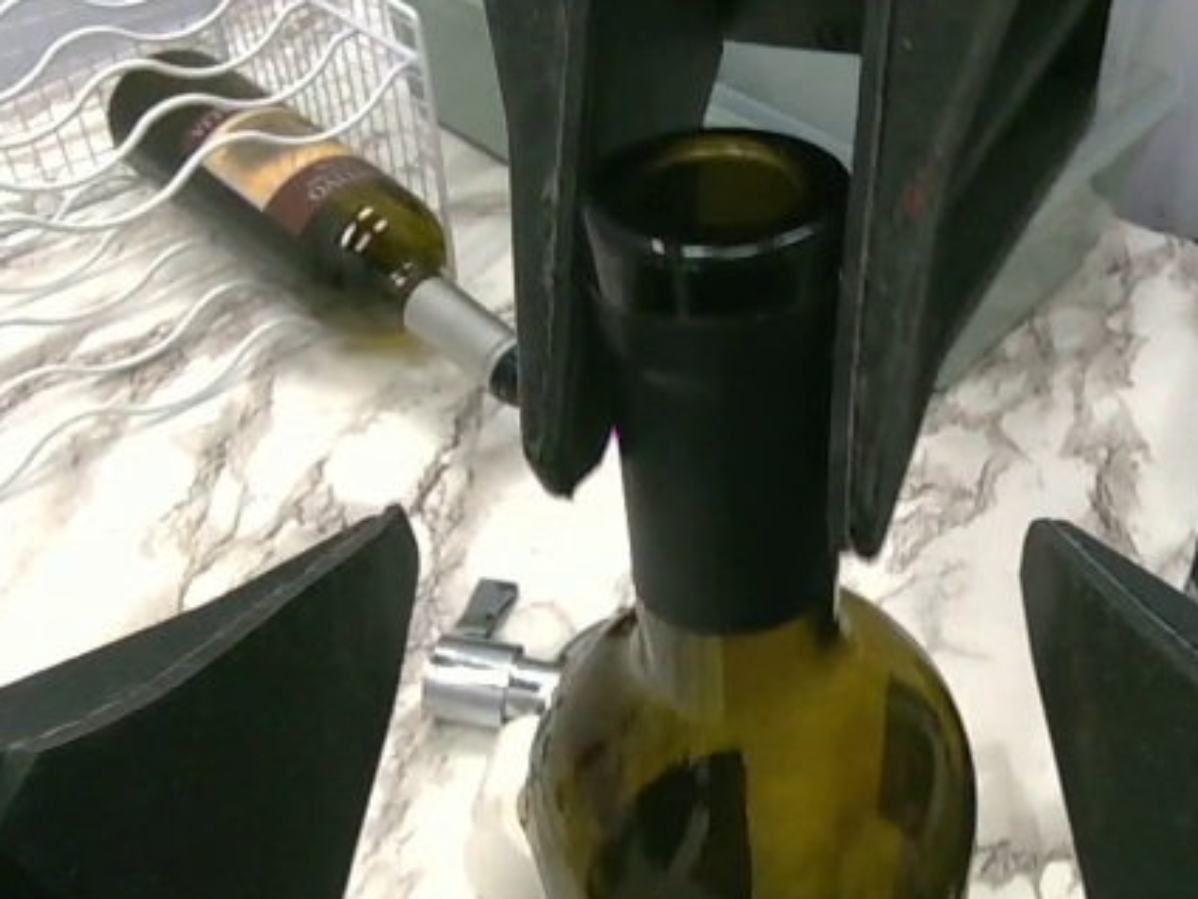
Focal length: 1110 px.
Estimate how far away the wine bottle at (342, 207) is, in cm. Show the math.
Real span ≈ 6.2 cm
Opposite edges: (288, 276), (374, 167)
Span in the image = sqrt((374 - 288)^2 + (276 - 167)^2) = 139 px
Distance from the camera = focal length * real span / span in the image = 1110 * 6.2 / 139 = 49.5 cm
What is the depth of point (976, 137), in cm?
12.2
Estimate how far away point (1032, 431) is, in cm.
53.7
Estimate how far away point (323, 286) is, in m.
0.495
